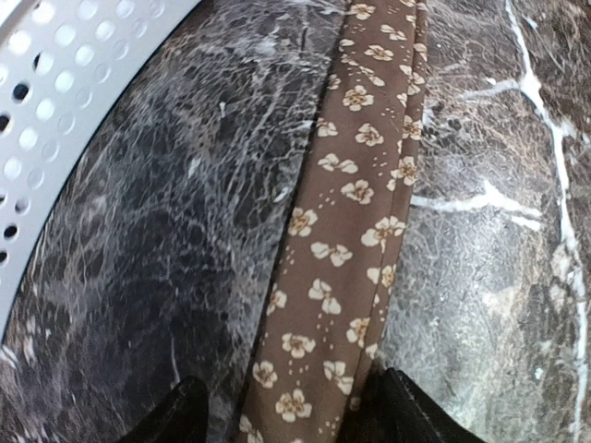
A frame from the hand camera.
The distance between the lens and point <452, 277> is 102 mm.
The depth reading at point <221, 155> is 127 mm.
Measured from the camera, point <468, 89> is 117 mm away.
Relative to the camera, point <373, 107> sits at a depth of 116 mm.
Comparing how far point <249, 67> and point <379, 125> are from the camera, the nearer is point <379, 125>.
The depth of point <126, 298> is 119 mm.
